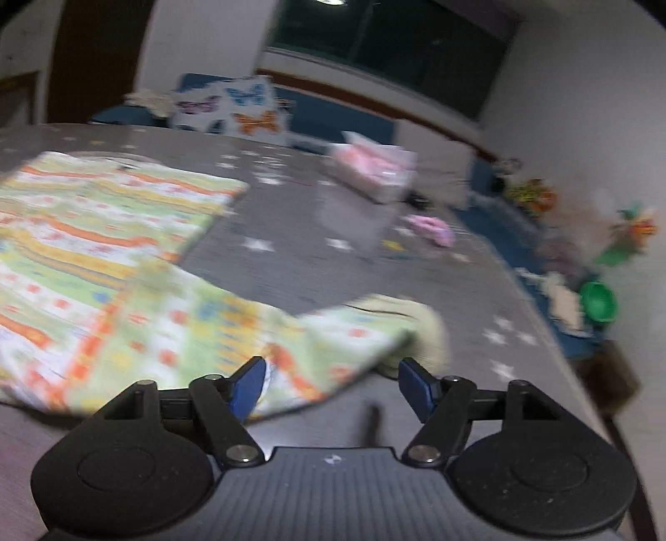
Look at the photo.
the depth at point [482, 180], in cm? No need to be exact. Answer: Roughly 201 cm
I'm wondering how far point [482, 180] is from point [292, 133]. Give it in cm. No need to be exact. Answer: Roughly 139 cm
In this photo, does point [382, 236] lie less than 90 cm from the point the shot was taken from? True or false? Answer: True
